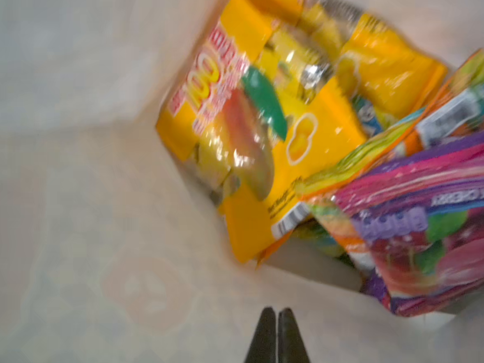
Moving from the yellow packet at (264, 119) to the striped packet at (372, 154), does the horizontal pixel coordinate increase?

Yes.

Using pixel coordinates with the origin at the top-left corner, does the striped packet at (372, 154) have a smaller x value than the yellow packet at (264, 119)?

No.

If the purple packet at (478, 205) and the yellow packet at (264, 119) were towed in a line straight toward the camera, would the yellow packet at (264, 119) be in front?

No.

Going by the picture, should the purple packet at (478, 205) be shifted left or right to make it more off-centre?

Right.

